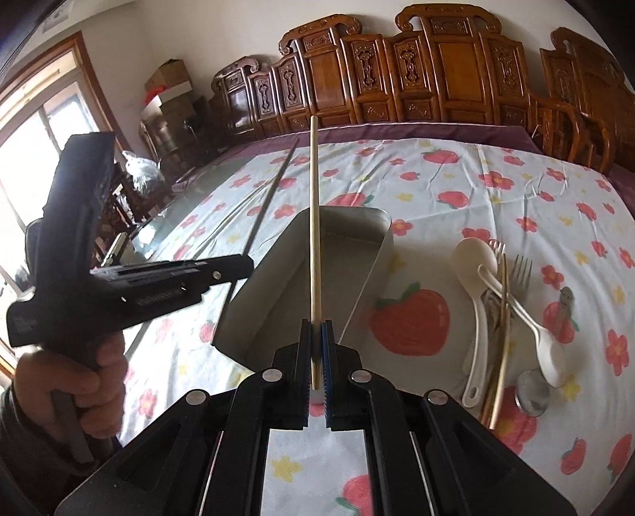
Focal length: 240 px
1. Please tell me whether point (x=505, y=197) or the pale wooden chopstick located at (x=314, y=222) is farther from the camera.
Point (x=505, y=197).
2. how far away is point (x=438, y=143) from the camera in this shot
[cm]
46.9 cm.
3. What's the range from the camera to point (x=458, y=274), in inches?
8.6 in.
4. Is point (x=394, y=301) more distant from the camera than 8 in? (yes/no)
Yes.
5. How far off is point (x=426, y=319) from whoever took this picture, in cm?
21.5 cm.
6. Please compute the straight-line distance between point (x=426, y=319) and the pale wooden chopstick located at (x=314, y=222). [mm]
149 mm.
